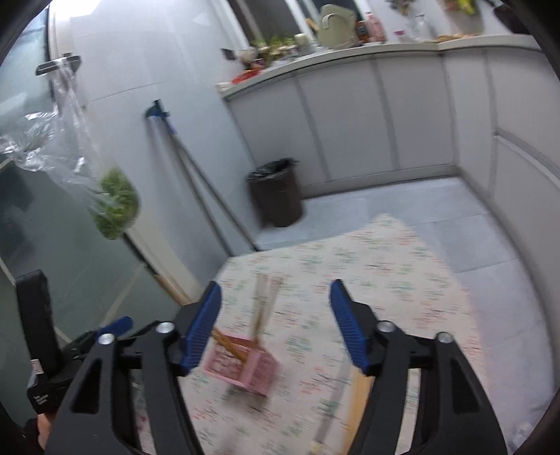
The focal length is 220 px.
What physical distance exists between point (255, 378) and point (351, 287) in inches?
9.91

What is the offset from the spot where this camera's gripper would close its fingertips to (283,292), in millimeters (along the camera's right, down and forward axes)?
(15, 95, 326)

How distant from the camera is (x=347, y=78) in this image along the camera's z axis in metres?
0.81

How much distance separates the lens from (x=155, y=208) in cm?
60.0

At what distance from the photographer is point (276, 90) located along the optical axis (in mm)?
934

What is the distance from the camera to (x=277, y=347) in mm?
358

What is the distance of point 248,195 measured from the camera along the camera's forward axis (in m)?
1.15

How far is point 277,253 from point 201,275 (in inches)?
13.71

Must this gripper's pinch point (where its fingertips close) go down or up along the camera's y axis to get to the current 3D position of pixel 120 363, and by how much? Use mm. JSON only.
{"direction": "down", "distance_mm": 17}

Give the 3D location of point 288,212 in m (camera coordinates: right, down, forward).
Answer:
(0.063, -0.096, 1.119)

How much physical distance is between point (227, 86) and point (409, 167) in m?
1.12

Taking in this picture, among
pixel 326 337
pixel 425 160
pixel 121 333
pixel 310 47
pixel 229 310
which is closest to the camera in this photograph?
pixel 121 333

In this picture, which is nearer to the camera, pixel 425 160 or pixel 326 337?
pixel 326 337

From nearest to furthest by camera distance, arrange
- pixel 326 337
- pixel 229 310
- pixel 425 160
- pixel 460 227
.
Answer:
pixel 326 337
pixel 229 310
pixel 460 227
pixel 425 160

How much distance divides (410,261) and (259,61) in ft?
5.48

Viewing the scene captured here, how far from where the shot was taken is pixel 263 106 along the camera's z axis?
3.293 ft

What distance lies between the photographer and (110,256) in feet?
1.16

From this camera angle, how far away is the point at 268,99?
0.97 meters

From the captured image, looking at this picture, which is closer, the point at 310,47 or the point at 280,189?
the point at 280,189

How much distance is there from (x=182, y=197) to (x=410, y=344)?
771 millimetres

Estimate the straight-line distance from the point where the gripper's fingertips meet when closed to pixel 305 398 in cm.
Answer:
26.7

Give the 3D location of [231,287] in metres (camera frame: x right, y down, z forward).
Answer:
(-0.115, 0.143, 0.535)

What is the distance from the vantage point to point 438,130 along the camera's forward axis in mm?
813

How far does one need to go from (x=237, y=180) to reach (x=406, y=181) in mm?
960

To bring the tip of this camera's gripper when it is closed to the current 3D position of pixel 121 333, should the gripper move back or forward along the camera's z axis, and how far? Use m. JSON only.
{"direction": "forward", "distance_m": 0.065}

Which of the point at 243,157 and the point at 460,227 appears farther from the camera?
the point at 243,157

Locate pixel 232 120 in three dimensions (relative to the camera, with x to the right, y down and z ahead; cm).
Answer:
(-24.4, -61.5, 107.3)
